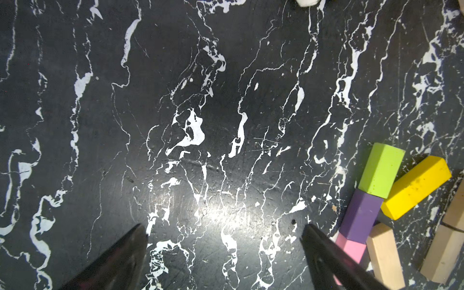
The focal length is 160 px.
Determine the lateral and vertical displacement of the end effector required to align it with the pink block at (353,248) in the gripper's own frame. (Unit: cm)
Move 16.4 centimeters to the right and 12.2 centimeters down.

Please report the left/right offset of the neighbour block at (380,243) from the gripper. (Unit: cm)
About 20.3 centimeters to the right, I think.

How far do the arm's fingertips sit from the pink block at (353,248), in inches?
8.5 inches, roughly.

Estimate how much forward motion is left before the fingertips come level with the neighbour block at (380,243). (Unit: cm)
7.2 centimeters.

